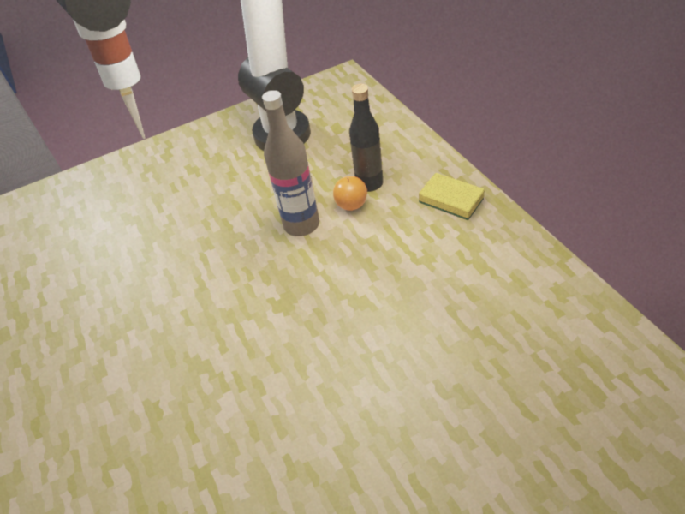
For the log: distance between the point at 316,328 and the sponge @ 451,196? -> 15.1 inches
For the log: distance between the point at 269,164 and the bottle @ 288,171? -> 1.5 inches
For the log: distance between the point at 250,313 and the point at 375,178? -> 15.1 inches
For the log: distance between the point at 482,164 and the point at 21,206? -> 71.8 inches
